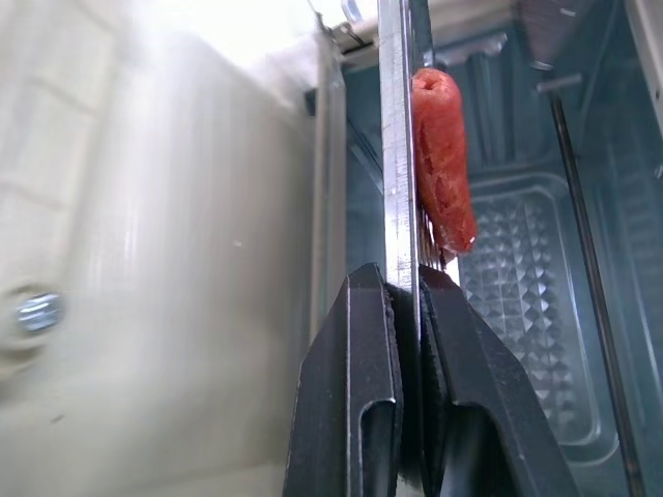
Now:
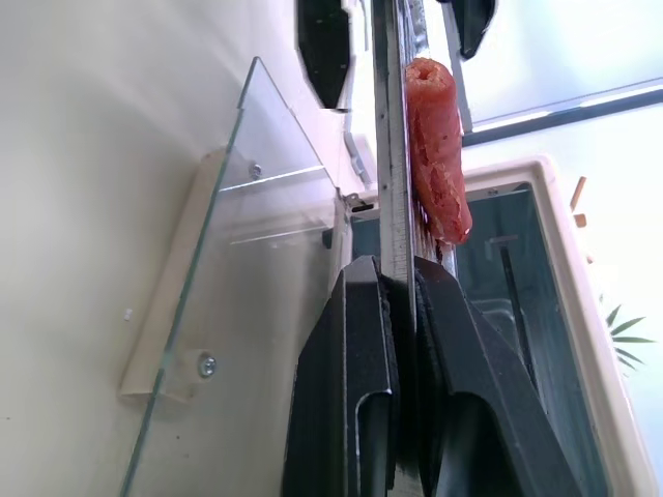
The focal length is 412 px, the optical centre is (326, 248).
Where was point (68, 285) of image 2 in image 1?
out of view
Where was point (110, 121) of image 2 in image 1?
out of view
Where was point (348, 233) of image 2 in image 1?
[339, 86]
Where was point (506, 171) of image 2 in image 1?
out of view
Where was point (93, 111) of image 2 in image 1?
out of view
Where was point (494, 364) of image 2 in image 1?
on the gripper
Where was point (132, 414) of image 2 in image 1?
out of view
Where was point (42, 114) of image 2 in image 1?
out of view
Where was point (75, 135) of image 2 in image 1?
out of view
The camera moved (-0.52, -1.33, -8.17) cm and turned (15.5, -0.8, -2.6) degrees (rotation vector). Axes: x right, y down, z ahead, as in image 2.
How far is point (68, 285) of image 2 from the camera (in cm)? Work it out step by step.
Match in image 1: out of view, so can't triangulate
Estimated depth ~ 15.1 cm
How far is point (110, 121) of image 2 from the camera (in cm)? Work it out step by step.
Match in image 1: out of view, so can't triangulate
Estimated depth ~ 18.4 cm
